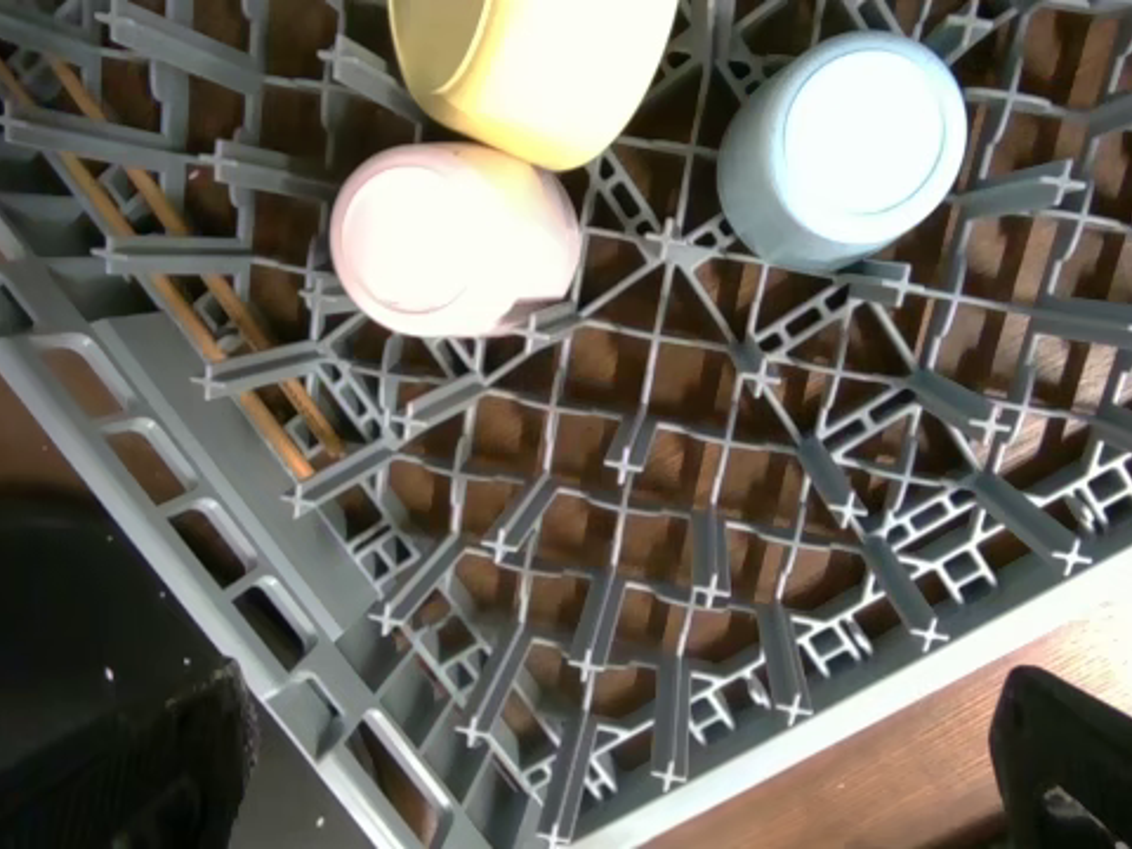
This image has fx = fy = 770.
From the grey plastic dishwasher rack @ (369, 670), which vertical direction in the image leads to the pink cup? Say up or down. up
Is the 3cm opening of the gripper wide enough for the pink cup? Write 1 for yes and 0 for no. 0
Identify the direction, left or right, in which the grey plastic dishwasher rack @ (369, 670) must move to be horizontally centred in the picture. right
